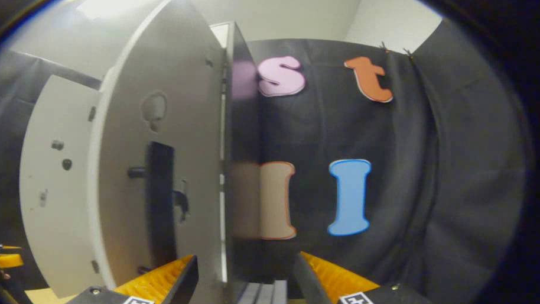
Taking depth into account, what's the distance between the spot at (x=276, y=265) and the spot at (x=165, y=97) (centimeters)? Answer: Roughly 72.4 cm in a straight line.
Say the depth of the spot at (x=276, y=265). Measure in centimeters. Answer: Maybe 60.6 cm.
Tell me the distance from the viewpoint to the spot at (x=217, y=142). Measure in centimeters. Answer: Maybe 32.7 cm.
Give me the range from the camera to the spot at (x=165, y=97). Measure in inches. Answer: I'd say 7.2 in.
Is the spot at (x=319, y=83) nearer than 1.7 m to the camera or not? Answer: Yes
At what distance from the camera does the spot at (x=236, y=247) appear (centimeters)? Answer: The spot at (x=236, y=247) sits about 32.2 cm away.
